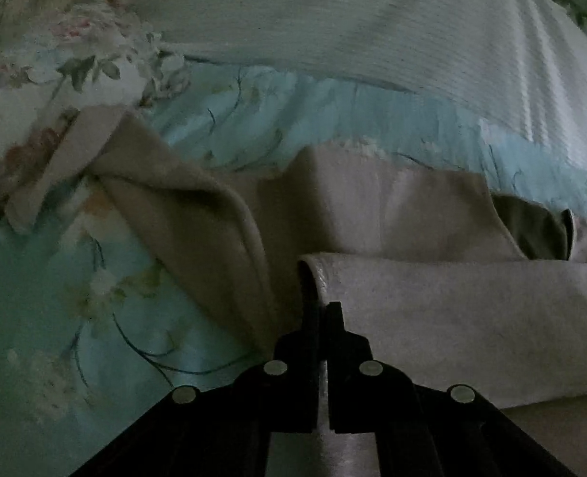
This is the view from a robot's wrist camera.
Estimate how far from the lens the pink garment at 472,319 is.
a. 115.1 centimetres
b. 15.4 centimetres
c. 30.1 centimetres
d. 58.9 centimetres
b.

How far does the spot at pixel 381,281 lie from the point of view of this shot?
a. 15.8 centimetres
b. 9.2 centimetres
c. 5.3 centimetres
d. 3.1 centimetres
a.

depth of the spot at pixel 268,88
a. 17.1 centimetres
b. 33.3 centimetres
b.

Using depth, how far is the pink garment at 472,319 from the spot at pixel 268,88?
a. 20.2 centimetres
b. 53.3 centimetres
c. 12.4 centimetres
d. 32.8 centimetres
d.

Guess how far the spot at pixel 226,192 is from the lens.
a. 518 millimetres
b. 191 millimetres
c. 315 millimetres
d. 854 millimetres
b.

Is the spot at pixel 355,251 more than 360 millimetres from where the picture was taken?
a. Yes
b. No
b.

